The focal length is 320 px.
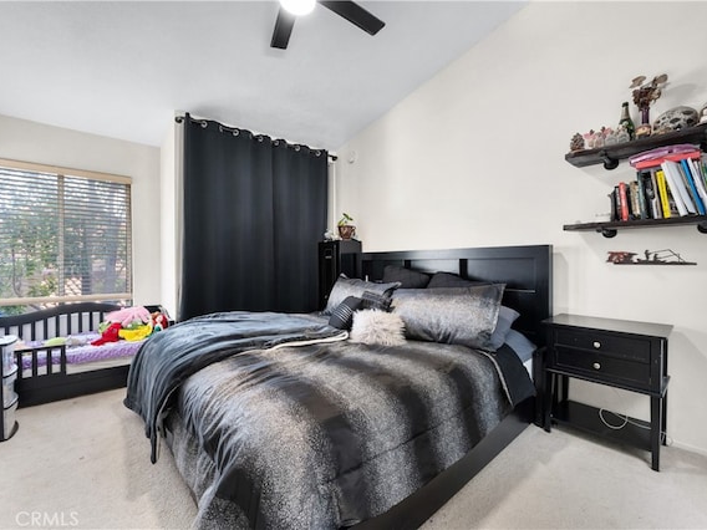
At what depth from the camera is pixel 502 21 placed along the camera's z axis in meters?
2.51

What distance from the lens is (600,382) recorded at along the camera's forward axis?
1834 mm

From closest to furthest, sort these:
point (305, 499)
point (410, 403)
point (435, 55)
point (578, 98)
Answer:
point (305, 499)
point (410, 403)
point (578, 98)
point (435, 55)

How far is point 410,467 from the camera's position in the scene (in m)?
1.21

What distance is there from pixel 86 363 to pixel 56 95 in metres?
2.49

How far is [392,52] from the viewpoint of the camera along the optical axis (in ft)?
8.75

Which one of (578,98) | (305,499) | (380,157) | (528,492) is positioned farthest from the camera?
(380,157)

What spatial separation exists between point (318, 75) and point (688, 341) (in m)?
3.24

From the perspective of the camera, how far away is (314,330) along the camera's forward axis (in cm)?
217

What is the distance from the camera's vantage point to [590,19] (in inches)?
83.3

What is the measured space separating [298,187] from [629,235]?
333 cm

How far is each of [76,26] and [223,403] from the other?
278cm

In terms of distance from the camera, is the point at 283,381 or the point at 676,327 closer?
the point at 283,381

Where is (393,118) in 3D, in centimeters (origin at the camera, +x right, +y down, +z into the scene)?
(44, -159, 351)

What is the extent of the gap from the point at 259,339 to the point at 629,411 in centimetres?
233

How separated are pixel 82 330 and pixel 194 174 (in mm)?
2171

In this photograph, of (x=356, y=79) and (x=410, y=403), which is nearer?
(x=410, y=403)

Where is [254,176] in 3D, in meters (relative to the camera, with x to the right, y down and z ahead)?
(-1.18, -1.06, 3.82)

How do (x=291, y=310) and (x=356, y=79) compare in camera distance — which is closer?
(x=356, y=79)

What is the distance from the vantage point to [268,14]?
218cm

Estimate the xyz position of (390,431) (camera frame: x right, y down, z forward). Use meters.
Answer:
(0.13, 0.61, 1.18)

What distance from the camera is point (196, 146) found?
344cm

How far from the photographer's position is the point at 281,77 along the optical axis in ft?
9.51
